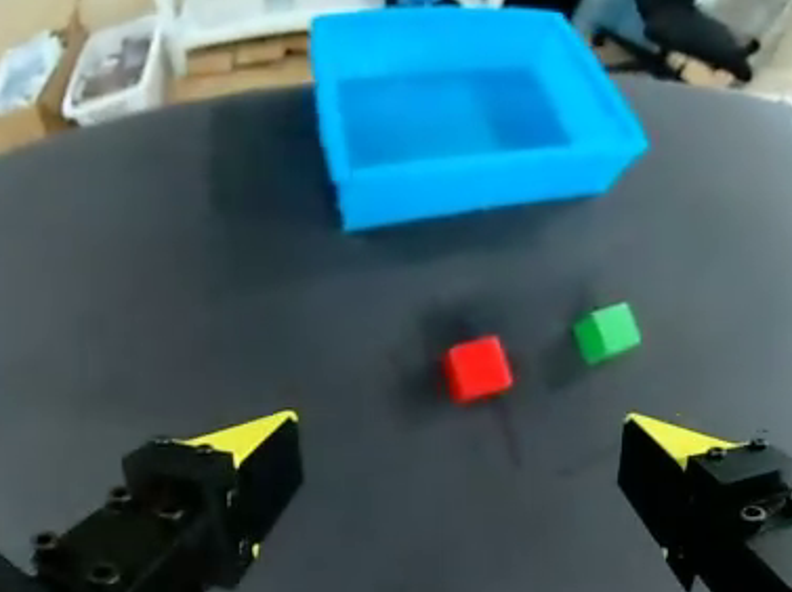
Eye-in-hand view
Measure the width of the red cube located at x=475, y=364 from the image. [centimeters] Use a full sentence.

From the image, the width of the red cube located at x=475, y=364 is estimated at 3.5 centimeters.

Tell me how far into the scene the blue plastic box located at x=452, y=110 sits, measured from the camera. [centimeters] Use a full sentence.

From the viewpoint of this photo, the blue plastic box located at x=452, y=110 is 37.1 centimeters away.

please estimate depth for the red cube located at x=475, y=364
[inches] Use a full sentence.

Along the camera's viewing axis, the red cube located at x=475, y=364 is 9.9 inches out.

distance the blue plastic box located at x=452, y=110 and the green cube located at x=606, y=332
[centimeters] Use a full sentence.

The vector from the blue plastic box located at x=452, y=110 to the green cube located at x=606, y=332 has a length of 22.5 centimeters.

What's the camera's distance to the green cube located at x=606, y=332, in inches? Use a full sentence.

In camera coordinates, the green cube located at x=606, y=332 has a depth of 10.9 inches.

